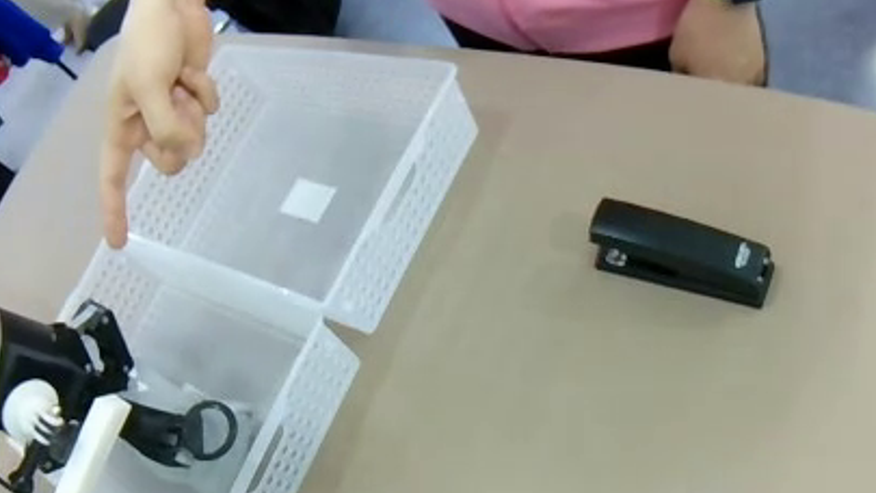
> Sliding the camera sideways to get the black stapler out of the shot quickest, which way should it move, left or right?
left
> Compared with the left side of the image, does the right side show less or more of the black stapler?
more
